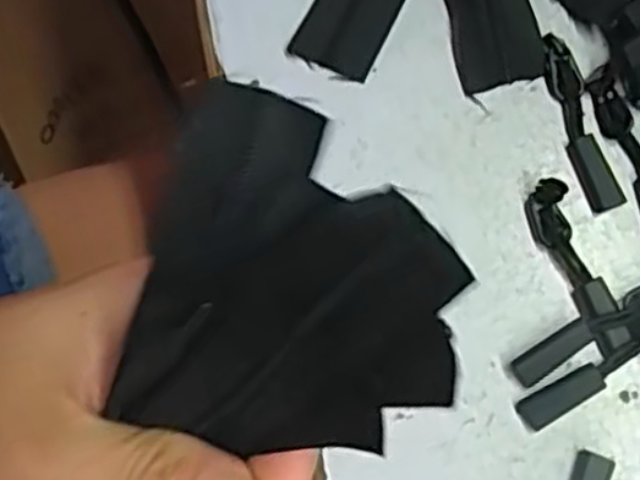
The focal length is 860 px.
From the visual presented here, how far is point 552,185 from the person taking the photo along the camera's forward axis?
24.9 centimetres

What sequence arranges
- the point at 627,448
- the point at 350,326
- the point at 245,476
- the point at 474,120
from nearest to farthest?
the point at 350,326
the point at 245,476
the point at 627,448
the point at 474,120

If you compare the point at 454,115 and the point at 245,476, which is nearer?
the point at 245,476

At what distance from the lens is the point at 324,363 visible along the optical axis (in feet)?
0.523

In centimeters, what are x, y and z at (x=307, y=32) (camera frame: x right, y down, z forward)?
(-0.4, -6.5, 26.9)

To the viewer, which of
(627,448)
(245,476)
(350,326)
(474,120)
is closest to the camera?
(350,326)

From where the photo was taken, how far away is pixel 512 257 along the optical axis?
24.9 cm

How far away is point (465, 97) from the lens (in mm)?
262

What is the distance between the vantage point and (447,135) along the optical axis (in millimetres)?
261

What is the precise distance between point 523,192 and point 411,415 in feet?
0.242

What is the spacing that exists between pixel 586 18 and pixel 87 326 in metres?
0.175

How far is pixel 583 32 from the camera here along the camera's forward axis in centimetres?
26.4

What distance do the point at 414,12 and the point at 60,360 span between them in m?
0.150

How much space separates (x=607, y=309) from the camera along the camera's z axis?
23.8 centimetres

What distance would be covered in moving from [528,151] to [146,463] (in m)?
0.143

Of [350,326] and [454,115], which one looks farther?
[454,115]

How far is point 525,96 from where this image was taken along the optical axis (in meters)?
0.262

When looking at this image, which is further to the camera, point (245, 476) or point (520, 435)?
point (520, 435)

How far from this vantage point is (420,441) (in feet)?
0.780

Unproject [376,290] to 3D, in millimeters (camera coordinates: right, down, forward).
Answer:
(10, 9, 155)

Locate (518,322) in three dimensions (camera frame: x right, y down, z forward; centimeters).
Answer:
(5.7, 2.4, 24.5)

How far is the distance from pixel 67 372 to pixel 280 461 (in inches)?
1.98

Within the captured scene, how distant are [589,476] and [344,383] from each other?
0.103 m
